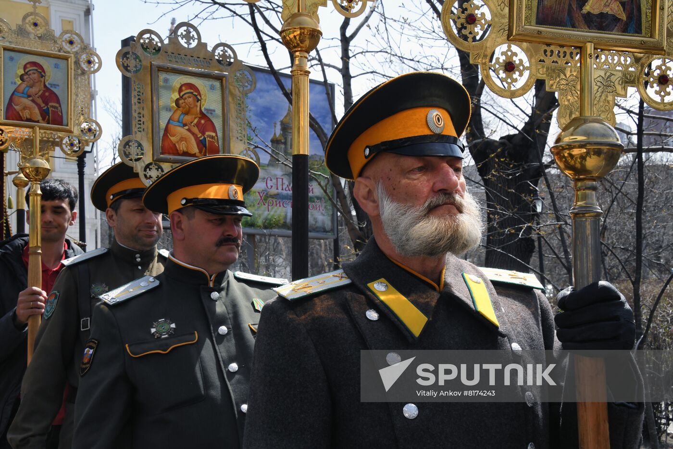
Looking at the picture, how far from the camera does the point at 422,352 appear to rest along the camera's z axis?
2.10 metres

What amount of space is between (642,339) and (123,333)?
14.5 feet

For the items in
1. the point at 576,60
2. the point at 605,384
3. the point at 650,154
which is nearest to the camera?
the point at 605,384

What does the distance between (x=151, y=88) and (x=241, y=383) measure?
160 centimetres

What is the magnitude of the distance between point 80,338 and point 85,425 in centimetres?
100

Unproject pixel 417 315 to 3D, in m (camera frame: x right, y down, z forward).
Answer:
(0.23, 0.26, 2.11)

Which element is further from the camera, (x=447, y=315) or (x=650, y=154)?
(x=650, y=154)

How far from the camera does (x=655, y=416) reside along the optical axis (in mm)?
8273

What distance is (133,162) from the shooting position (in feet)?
12.6

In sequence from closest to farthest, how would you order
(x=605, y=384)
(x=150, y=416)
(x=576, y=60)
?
(x=605, y=384) → (x=576, y=60) → (x=150, y=416)

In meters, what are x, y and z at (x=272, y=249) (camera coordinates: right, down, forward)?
(-2.41, 0.95, 28.16)

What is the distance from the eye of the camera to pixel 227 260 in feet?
11.8

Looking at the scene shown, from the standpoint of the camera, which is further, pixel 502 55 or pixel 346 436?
pixel 502 55

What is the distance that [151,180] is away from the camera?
3885 millimetres

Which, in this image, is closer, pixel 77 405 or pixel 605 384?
pixel 605 384

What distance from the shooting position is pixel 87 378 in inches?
125

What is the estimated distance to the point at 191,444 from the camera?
313 centimetres

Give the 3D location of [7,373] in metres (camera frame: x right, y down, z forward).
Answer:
(-2.13, 0.96, 4.80)

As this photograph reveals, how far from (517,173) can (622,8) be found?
5593 mm

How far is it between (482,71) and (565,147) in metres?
0.48

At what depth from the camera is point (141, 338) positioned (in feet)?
10.7

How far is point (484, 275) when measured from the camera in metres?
2.39

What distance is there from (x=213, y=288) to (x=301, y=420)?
5.50ft
